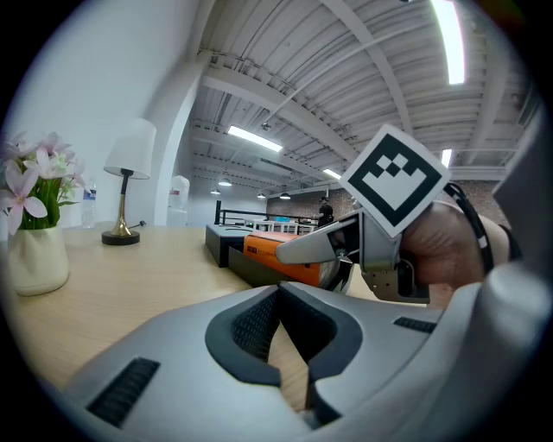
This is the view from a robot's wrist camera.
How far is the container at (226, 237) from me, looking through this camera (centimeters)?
About 27.4 cm.
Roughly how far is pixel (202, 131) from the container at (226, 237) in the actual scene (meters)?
About 3.517 m.
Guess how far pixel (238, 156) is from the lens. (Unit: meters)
About 3.913 m.
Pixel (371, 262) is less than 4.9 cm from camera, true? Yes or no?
No.
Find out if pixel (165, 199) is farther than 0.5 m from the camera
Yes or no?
Yes.
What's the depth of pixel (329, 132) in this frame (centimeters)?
About 226.6 cm.
